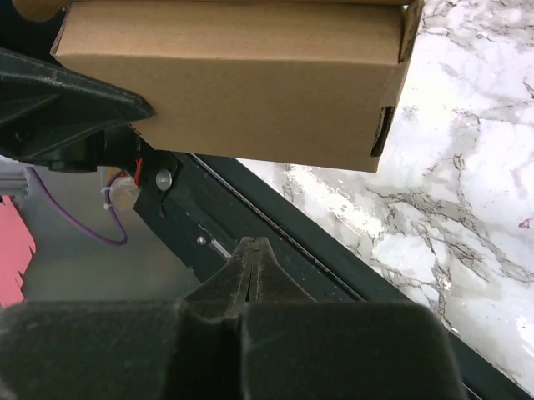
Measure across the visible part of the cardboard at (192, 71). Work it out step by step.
Physical size ≈ 12.9 cm
Edges: (61, 62), (401, 87)
Size in the image = √((401 - 61)² + (87 - 62)²) = 341 px
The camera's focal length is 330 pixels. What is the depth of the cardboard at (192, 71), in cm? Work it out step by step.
Depth = focal length × physical size / size in the image = 330 × 12.9 / 341 = 12.5 cm
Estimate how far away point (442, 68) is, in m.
0.278
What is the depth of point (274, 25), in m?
0.105
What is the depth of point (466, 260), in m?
0.276
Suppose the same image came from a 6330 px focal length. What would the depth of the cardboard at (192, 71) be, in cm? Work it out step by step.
Depth = focal length × physical size / size in the image = 6330 × 12.9 / 341 = 239.5 cm
